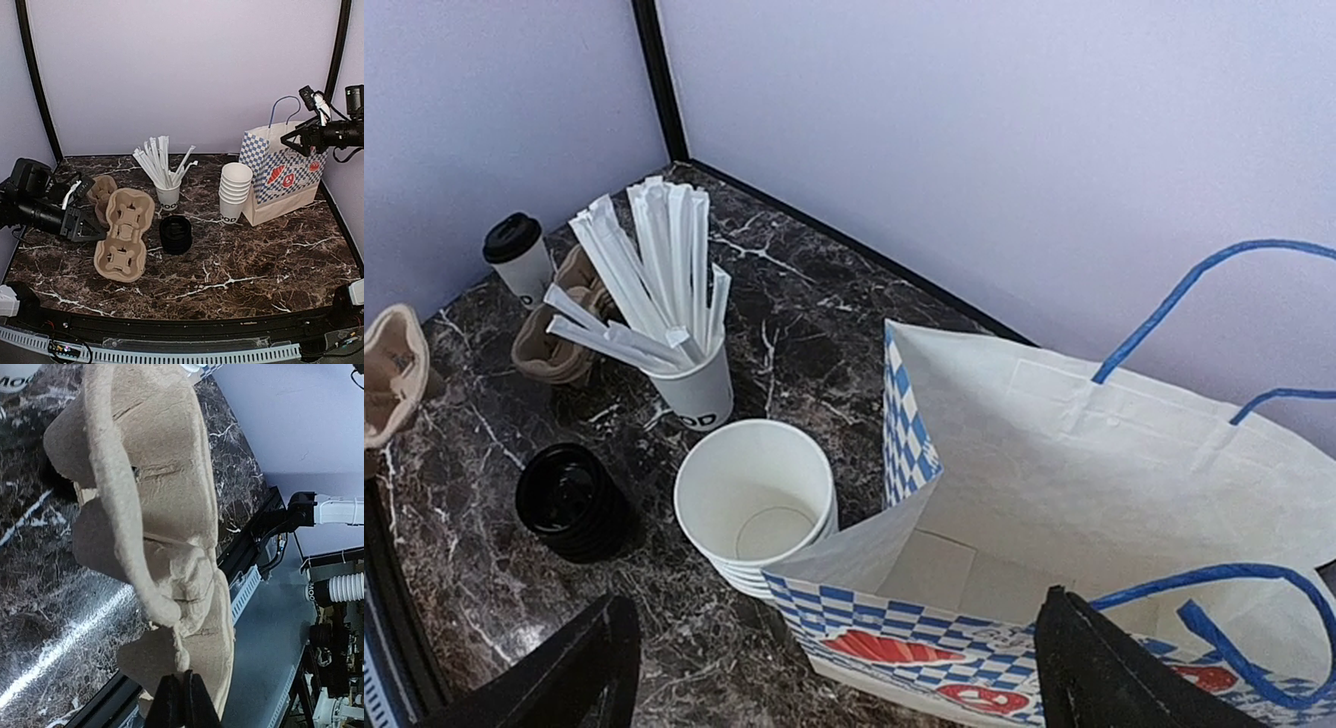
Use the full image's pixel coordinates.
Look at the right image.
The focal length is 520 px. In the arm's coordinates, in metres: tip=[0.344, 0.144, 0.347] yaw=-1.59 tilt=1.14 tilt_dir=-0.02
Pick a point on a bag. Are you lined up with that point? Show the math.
Bag: pixel (1093, 455)
Where the gripper would land if it went straight down: (846, 702)
Offset right in the picture ≈ 0.130 m
Offset up in the picture ≈ 0.099 m
Picture right, in the arm's axes = (cos(yaw), sin(yaw)) = (cos(-1.59), sin(-1.59)) = (-0.019, -1.000)
Picture up, in the arm's axes = (-sin(yaw), cos(yaw)) = (1.000, -0.019)
Move = offset right × picture right + offset up × picture up = 0.130 × (-0.019, -1.000) + 0.099 × (1.000, -0.019) = (0.097, -0.132) m
Goal = tip + move = (0.344, 0.144) + (0.097, -0.132) = (0.441, 0.012) m
Distance to move = √(0.097² + (-0.132)²) = 0.164 m
Lined up (within 0.02 m)? 0.164 ≥ 0.02, so no
